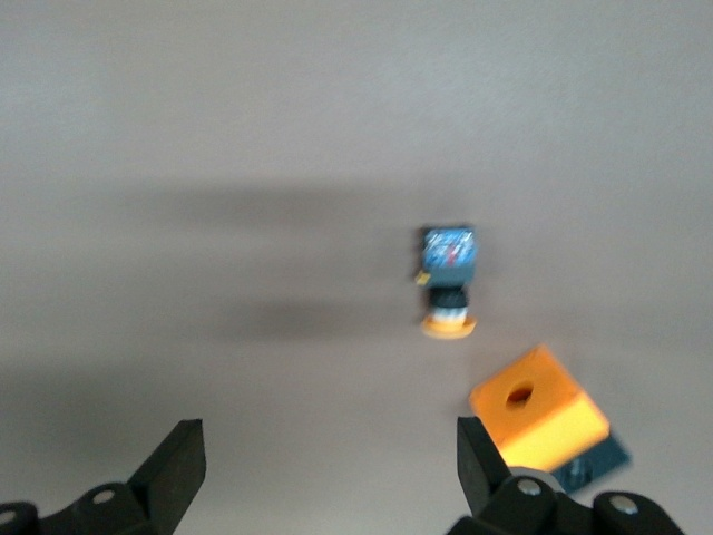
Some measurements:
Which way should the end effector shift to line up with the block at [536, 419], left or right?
Right
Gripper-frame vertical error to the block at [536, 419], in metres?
Down 0.053 meters
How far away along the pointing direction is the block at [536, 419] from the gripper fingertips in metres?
Approximately 0.112 meters
